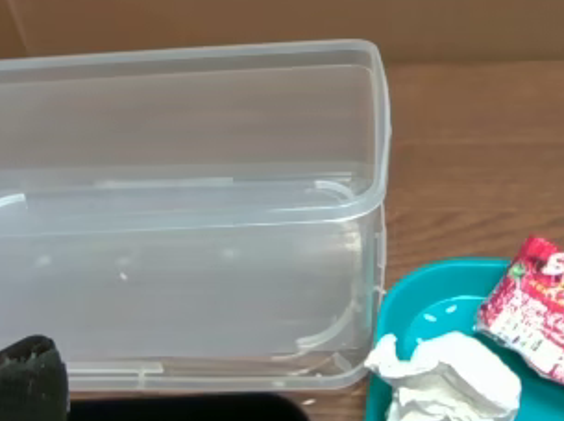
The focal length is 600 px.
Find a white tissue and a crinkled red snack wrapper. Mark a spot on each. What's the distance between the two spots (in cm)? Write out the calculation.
White tissue: pixel (455, 386), depth ≈ 24.5 cm
Crinkled red snack wrapper: pixel (563, 312), depth ≈ 29.2 cm
Difference in the image plane ≈ 6.3 cm
Depth difference = 29.2 − 24.5 = 4.7 cm
Distance = √(difference in the image plane² + depth difference²) = √(6.3² + 4.7²) = 7.9 cm
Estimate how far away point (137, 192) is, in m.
0.436
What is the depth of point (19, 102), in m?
0.411
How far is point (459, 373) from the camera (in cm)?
24.6
